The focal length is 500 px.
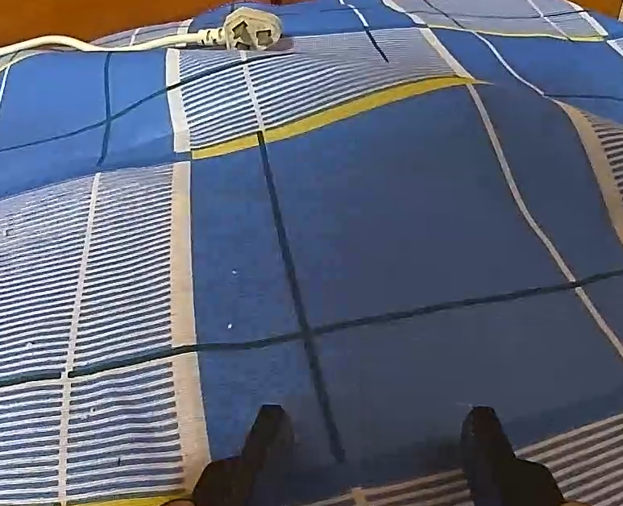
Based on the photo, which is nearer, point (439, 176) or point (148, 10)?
point (439, 176)

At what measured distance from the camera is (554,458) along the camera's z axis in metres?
0.11

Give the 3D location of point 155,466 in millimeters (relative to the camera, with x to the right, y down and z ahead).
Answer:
(-42, 54, 116)

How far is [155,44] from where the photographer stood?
0.31 metres

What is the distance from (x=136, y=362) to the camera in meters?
0.14

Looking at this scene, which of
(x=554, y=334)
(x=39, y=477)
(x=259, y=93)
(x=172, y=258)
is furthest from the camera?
(x=259, y=93)

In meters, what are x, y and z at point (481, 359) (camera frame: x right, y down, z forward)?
(0.049, 0.031, 0.136)

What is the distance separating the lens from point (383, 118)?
0.682 feet

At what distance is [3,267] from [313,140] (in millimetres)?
143

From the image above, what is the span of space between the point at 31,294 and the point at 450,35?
0.31 meters

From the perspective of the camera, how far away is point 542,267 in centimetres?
16.2

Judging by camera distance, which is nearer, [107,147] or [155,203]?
[155,203]

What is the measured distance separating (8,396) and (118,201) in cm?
9.4

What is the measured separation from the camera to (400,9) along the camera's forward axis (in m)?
0.37

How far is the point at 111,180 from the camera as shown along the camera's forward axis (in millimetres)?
210

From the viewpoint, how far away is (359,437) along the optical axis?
12.1cm

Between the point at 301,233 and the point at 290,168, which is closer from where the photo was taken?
the point at 301,233

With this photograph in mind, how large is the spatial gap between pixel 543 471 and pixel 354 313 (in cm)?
8.0

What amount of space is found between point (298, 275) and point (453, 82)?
115 millimetres

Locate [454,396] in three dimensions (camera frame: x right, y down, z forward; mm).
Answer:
(39, 39, 128)

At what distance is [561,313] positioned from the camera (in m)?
0.15

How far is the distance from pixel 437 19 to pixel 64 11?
31.3cm

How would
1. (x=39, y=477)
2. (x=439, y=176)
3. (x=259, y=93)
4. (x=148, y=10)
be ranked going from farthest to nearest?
(x=148, y=10) → (x=259, y=93) → (x=439, y=176) → (x=39, y=477)
